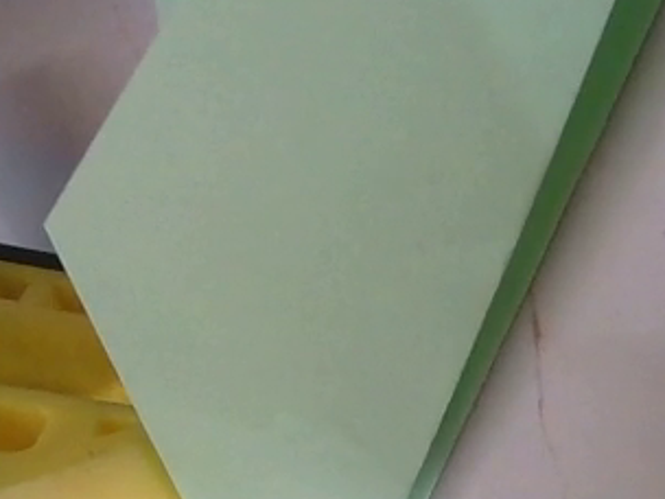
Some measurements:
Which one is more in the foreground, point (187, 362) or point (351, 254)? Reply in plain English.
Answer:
I'd say point (351, 254).
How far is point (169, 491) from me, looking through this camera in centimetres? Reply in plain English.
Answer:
That's 13.0 cm.
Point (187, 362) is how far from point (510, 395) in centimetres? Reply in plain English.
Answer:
It's about 4.6 cm.
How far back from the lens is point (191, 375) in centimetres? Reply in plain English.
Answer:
Around 12.1 cm.
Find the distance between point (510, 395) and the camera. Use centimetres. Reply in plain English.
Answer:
About 9.9 cm.
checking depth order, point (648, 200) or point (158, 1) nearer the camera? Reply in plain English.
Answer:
The closer one is point (648, 200).
